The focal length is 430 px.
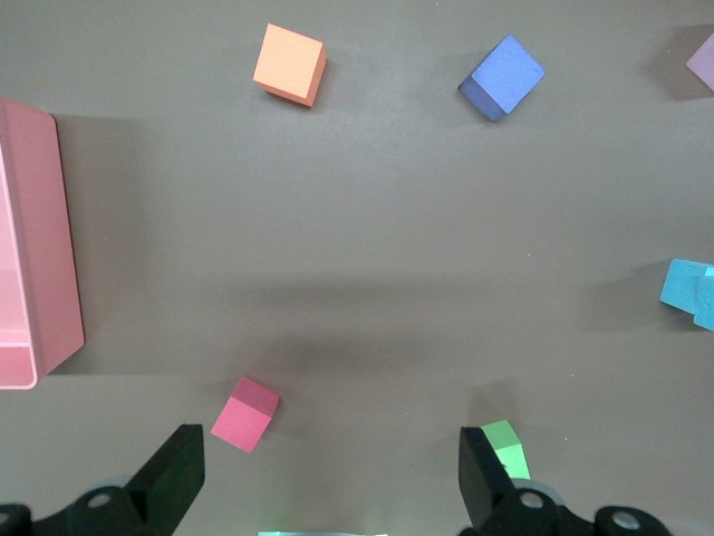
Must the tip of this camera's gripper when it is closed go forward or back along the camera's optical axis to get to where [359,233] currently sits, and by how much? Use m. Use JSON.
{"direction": "forward", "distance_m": 0.391}

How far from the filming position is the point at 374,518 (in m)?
0.643

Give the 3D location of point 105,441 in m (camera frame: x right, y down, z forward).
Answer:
(-0.365, 0.241, 0.613)

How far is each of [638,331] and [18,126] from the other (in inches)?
30.99

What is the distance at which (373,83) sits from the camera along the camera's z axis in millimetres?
518

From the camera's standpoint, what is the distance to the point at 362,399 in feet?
1.980

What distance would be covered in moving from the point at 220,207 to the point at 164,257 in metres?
0.100

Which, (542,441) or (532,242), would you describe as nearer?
(532,242)

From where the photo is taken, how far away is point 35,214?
0.476 meters

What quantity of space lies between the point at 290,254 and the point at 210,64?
9.68 inches

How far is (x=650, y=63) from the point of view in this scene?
517 millimetres

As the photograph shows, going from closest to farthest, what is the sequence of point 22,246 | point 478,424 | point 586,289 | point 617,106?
point 22,246 < point 617,106 < point 586,289 < point 478,424

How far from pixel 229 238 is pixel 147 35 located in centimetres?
25.4

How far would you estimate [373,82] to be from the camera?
1.699 feet

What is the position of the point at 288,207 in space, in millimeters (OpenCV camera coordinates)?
(-91, -83, 547)

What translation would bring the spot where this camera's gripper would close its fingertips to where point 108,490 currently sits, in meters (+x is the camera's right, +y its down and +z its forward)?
(-0.053, -0.007, -0.057)

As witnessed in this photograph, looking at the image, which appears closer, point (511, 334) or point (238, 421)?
point (238, 421)

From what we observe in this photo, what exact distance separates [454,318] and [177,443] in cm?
48.4

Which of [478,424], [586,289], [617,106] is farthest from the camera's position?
[478,424]

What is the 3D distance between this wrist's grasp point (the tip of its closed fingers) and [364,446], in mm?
491

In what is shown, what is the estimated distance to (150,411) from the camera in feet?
1.981

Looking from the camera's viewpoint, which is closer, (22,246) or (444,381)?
(22,246)

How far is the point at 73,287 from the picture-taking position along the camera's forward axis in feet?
1.816

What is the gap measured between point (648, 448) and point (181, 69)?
32.07 inches

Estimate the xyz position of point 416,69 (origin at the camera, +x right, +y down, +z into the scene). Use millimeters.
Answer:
(67, -243, 515)

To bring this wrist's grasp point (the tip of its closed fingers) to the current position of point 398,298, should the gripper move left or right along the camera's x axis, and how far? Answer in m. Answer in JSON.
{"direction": "right", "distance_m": 0.061}

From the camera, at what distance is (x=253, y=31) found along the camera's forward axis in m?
0.505
